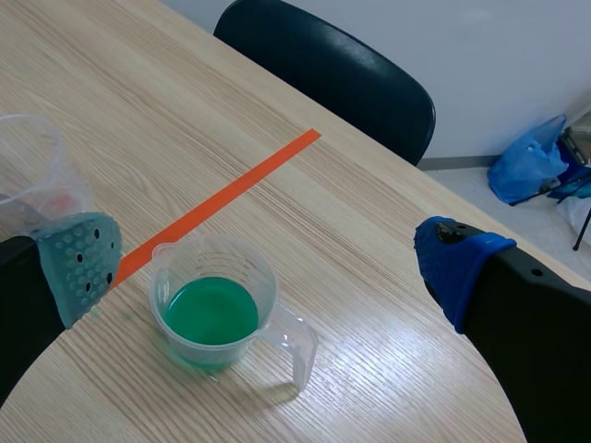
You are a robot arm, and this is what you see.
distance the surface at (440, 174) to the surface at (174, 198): 161.7cm
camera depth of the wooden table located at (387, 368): 35.2cm
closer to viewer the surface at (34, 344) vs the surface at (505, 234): the surface at (34, 344)
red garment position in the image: no red garment in this image
